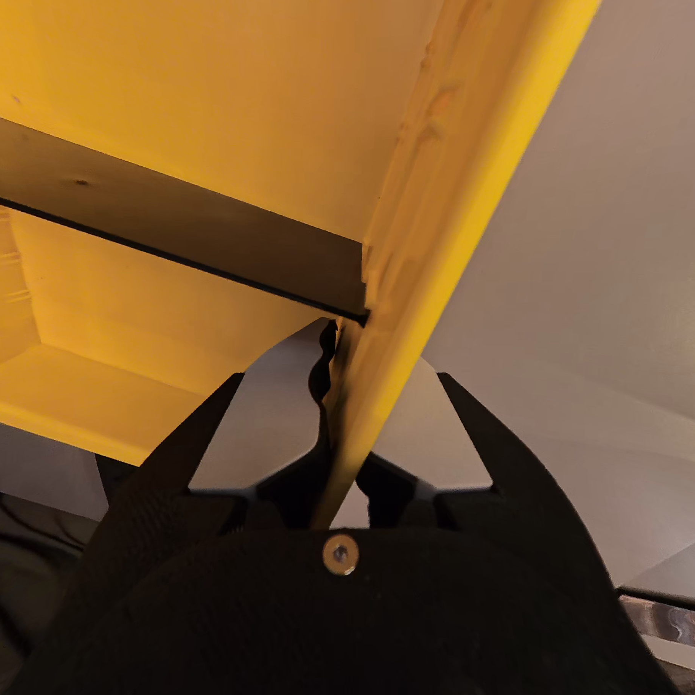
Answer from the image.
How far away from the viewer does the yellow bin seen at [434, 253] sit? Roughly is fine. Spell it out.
Five centimetres.
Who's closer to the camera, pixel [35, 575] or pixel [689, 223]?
Pixel [689, 223].
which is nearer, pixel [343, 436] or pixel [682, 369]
Pixel [343, 436].
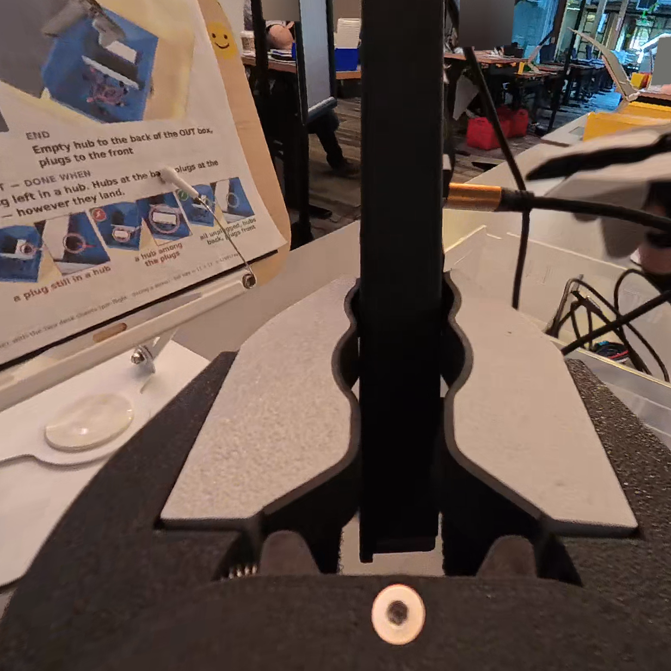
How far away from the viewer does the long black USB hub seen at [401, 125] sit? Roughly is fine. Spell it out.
Ten centimetres.
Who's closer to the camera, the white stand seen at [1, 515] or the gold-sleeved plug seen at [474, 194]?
The gold-sleeved plug.
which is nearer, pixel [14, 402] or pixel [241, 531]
Pixel [241, 531].
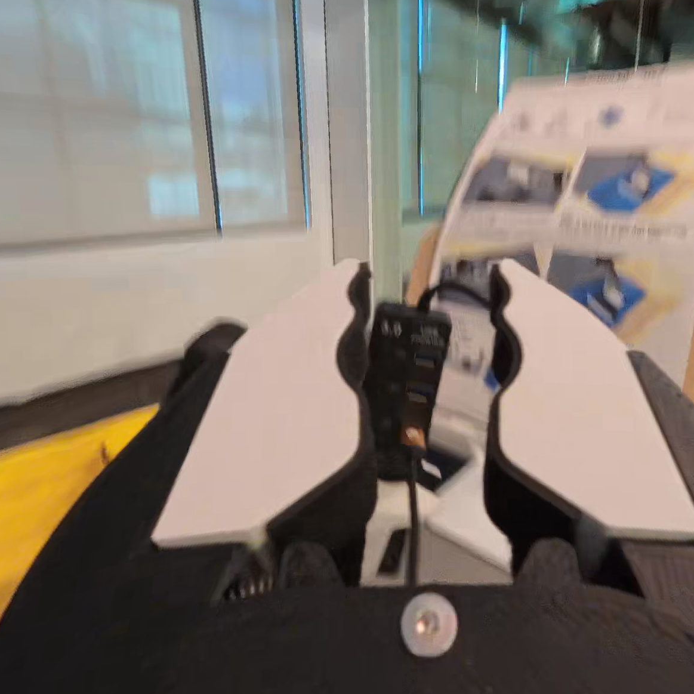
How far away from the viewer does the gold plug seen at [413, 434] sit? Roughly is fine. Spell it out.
Twenty-nine centimetres.
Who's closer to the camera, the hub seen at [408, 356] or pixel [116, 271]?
The hub seen at [408, 356].
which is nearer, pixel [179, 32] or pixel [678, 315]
Pixel [678, 315].
